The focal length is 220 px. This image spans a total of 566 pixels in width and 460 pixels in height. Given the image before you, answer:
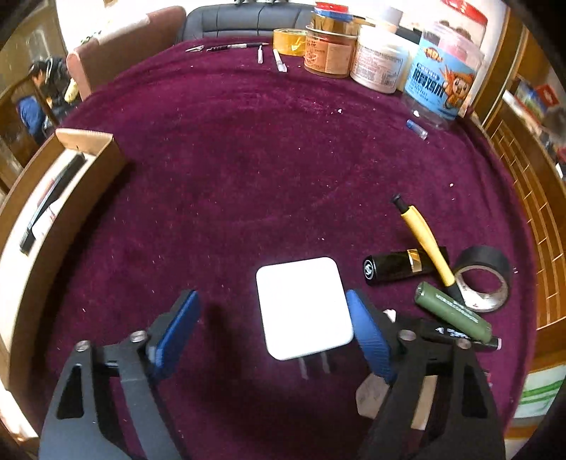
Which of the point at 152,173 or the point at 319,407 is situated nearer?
the point at 319,407

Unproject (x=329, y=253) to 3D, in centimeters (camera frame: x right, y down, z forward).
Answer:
(4.0, 1.4, 14.7)

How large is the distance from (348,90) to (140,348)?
14.28 inches

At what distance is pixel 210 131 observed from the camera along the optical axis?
0.675 feet

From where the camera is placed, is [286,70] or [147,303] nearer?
[147,303]

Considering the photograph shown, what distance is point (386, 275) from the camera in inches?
4.93

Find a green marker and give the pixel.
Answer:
(453, 315)

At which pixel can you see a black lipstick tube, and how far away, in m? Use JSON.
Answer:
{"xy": [400, 267], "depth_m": 0.125}

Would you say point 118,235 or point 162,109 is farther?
point 162,109

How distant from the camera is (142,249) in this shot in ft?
0.475

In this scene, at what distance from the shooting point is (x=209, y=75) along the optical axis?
0.920 ft

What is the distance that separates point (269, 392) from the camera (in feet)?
0.344

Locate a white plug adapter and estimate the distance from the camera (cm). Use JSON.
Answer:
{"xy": [304, 306], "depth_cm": 9.8}

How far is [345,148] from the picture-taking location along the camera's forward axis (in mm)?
197

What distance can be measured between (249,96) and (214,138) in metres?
0.095

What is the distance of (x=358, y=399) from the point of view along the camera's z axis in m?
0.100

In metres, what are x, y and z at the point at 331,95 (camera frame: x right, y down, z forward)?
(0.082, -0.187, 0.248)

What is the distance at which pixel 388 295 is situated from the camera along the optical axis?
13.2cm

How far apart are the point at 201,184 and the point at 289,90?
0.190 meters

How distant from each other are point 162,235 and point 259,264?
0.254 ft

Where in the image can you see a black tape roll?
(483, 278)

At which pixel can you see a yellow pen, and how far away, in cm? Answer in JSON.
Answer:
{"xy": [426, 241], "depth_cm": 11.9}
